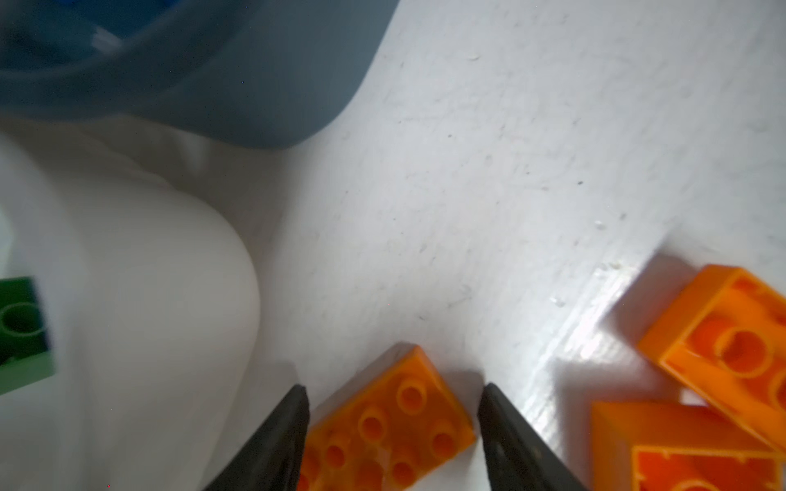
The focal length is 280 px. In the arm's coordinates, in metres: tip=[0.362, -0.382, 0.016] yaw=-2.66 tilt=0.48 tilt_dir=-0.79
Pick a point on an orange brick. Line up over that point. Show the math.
Orange brick: pixel (382, 425)
Where the gripper would land: (389, 398)
Error right in the image ≈ -0.002 m
Error up in the image ≈ -0.007 m
Image right, in the arm's axes = (cos(yaw), sin(yaw)) = (cos(-2.66), sin(-2.66)) = (-0.886, -0.463)
Image up, in the arm's axes = (-sin(yaw), cos(yaw)) = (0.463, -0.886)
Move = error right · image right + error up · image up = -0.002 · (-0.886, -0.463) + (-0.007) · (0.463, -0.886) = (-0.001, 0.007) m
Target = tip + move = (0.362, -0.382) + (-0.001, 0.007) = (0.361, -0.375) m
Distance to move = √((-0.001)² + 0.007²) = 0.007 m
Lined up to begin with (within 0.02 m)? 0.007 < 0.02, so yes
